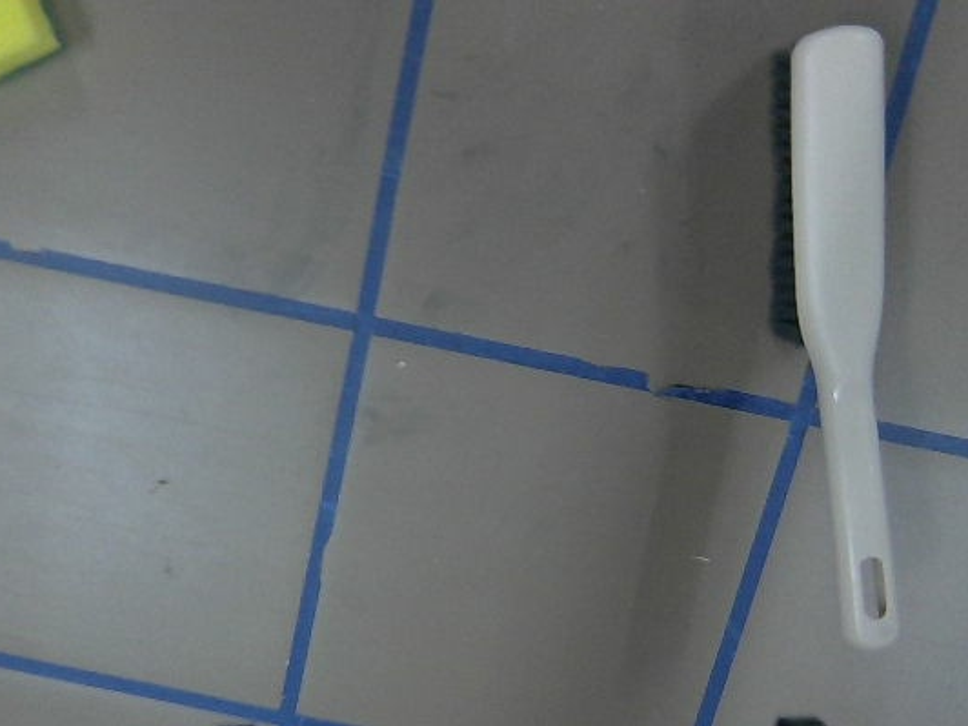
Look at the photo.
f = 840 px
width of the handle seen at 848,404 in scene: 2.4 cm
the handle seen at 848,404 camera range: 38.7 cm
